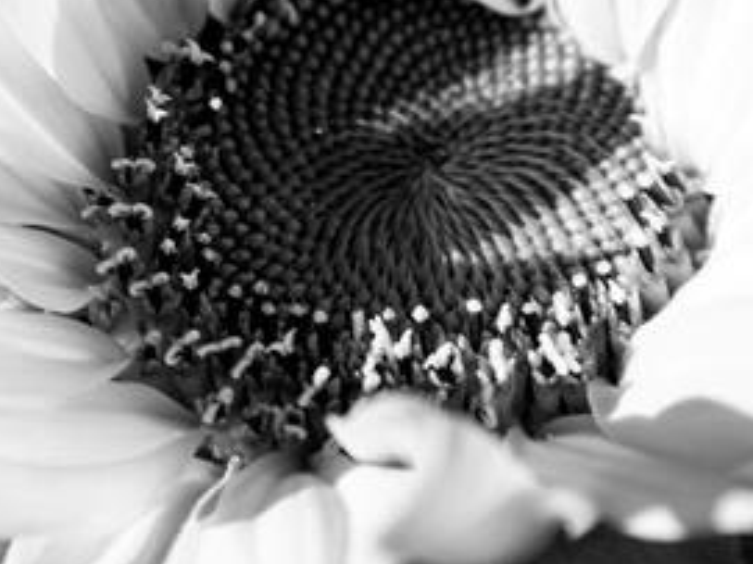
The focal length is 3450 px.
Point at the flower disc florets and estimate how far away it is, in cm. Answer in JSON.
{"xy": [382, 212], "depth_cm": 40.0}
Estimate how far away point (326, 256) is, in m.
0.40
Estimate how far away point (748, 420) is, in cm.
34.8
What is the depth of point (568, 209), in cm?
39.4
